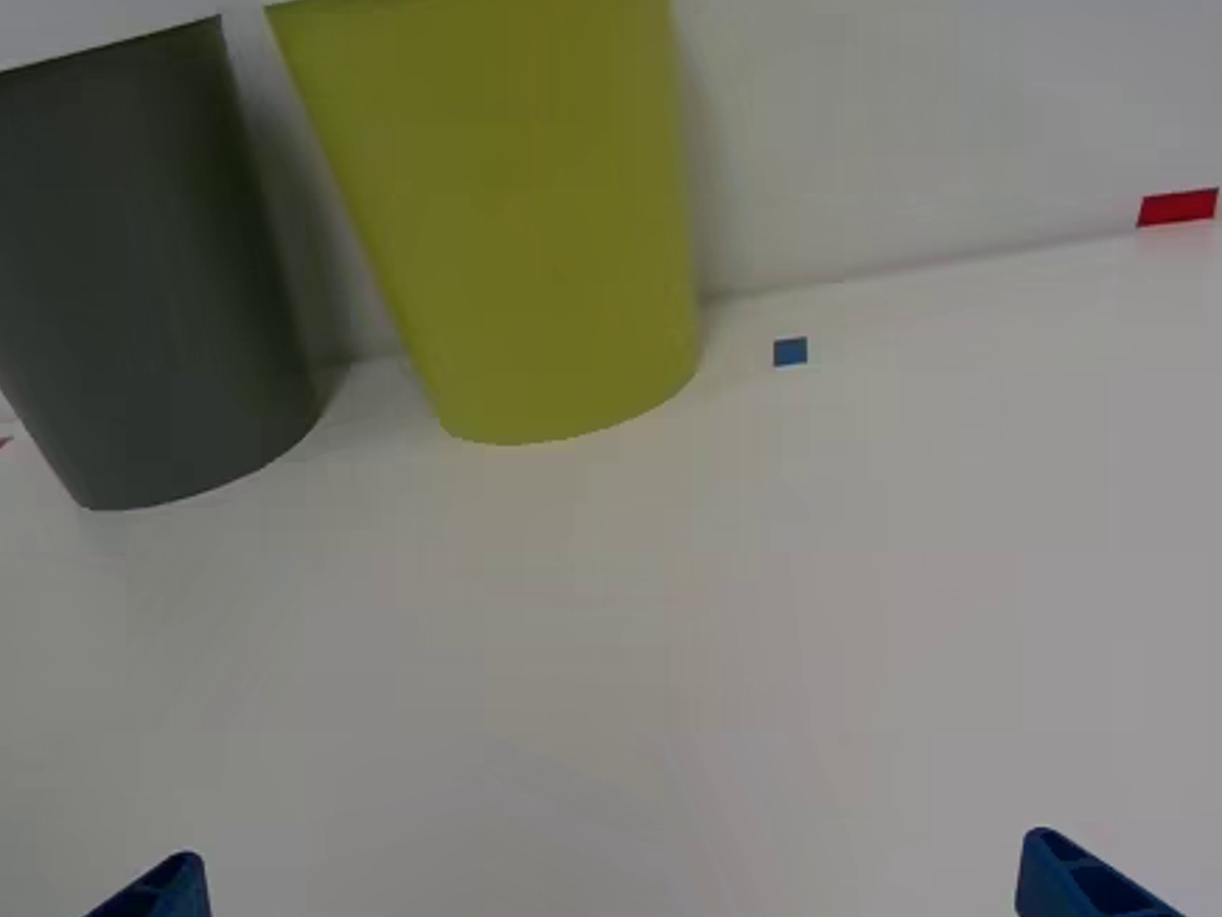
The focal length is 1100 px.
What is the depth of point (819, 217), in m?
0.69
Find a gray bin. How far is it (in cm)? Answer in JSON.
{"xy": [116, 273], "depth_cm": 54.3}
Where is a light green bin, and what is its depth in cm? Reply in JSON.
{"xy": [511, 189], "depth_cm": 50.7}
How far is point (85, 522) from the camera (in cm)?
61.4
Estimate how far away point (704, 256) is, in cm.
70.8
